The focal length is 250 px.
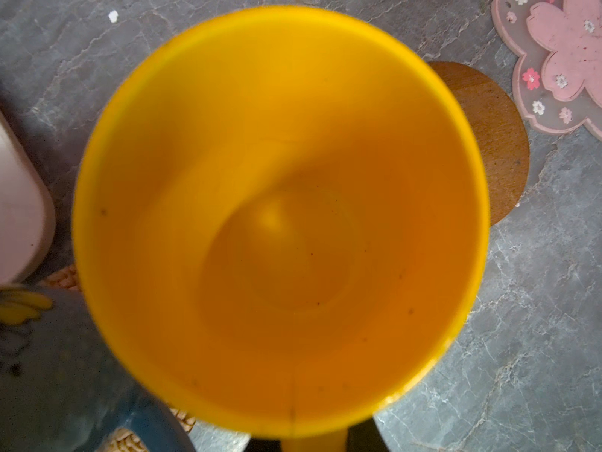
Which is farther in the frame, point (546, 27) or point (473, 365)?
point (546, 27)

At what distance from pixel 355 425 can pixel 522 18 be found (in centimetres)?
28.1

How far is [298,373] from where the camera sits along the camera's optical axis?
0.237ft

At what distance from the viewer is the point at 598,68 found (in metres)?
0.187

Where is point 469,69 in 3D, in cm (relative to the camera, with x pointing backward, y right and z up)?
(-16.7, 11.6, 10.0)

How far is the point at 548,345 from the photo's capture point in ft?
0.533

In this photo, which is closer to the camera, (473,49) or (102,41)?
(102,41)

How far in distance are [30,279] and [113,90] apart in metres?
0.107

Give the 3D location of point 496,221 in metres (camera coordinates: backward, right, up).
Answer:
(-0.157, 0.126, 0.003)

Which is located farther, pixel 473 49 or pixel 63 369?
pixel 473 49

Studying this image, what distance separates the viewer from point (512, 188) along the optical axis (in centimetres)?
16.0

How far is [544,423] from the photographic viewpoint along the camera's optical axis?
0.514 feet

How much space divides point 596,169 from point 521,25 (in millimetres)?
118

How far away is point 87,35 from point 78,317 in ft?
0.539

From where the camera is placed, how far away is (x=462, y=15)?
0.184 meters

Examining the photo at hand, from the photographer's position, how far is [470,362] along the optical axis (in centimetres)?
15.7

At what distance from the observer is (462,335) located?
158 millimetres
